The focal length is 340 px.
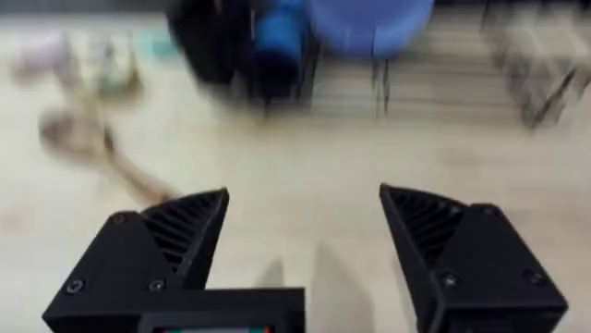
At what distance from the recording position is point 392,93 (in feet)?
1.464

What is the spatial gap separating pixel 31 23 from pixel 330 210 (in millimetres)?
754

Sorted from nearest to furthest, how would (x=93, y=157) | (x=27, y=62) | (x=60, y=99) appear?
(x=93, y=157) → (x=60, y=99) → (x=27, y=62)

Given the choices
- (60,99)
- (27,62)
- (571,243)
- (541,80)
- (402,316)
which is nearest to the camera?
(402,316)

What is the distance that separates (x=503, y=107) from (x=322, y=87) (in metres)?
0.227

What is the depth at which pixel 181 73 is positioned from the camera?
51.6cm

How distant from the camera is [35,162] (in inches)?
15.99

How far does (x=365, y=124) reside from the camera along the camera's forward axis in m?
0.410

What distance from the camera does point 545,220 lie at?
0.309m

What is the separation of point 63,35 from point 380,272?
663 mm

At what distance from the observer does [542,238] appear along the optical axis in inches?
11.73

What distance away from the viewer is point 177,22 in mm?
353

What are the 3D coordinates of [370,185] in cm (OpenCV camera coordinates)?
(7.3, 2.4, 34.8)

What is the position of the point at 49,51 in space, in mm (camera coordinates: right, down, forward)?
(-425, -188, 573)

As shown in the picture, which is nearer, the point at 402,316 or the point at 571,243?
the point at 402,316

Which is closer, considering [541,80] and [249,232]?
[249,232]

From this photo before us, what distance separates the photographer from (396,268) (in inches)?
11.37

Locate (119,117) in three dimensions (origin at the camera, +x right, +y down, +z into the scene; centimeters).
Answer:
(-24.1, -5.9, 45.3)

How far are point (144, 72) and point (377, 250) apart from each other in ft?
1.443

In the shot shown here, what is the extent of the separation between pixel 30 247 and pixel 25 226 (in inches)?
1.23

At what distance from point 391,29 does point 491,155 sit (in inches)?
9.07

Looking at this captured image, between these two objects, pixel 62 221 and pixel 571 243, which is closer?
pixel 571 243

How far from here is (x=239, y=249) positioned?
1.020 ft
